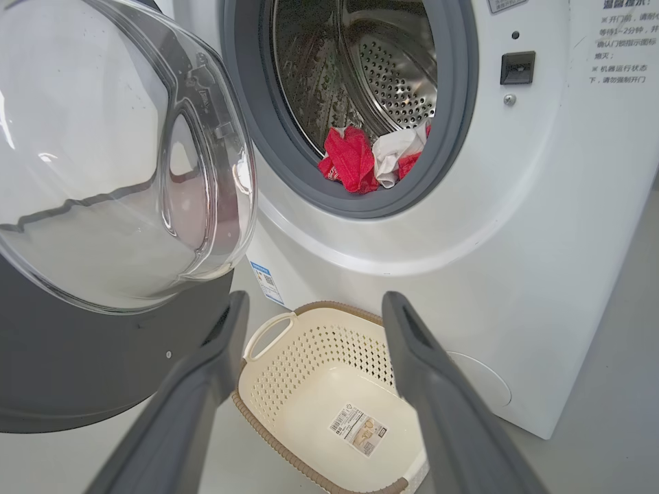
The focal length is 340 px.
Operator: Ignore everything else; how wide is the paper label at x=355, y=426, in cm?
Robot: Around 5.4 centimeters across.
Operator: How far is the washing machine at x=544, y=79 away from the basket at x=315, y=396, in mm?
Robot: 542 millimeters
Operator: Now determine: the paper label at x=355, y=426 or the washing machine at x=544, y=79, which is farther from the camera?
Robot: The paper label is the more distant one.
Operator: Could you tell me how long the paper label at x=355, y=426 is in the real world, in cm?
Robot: around 7.9 centimeters
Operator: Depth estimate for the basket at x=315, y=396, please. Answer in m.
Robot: Estimated at 0.609 meters.
